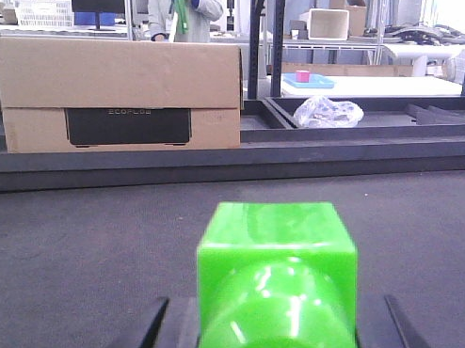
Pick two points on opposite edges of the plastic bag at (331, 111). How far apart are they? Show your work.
True size ~ 25.6 cm
Edges: (295, 111), (362, 111)
Size in the image = 362 - 295 = 67 px
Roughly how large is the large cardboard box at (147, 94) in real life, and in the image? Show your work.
True size ~ 44.4 cm
Edges: (0, 94), (240, 94)
Size in the image = 240 - 0 = 240 px
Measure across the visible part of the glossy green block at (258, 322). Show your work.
True size ~ 2.9 cm
Edges: (201, 322), (354, 322)
Size in the image = 354 - 201 = 153 px
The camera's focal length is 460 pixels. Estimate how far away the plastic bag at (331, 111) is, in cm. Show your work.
Distance = focal length * true size / size in the image = 460 * 25.6 / 67 = 175.8 cm
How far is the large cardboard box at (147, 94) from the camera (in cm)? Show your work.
Distance = focal length * true size / size in the image = 460 * 44.4 / 240 = 85.1 cm
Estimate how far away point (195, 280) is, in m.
0.637
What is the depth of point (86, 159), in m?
0.903
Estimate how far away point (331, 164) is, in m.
1.047
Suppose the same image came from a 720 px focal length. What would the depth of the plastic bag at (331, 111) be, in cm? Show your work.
Distance = focal length * true size / size in the image = 720 * 25.6 / 67 = 275.1 cm
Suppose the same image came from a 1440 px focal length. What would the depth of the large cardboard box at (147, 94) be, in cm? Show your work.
Distance = focal length * true size / size in the image = 1440 * 44.4 / 240 = 266.4 cm
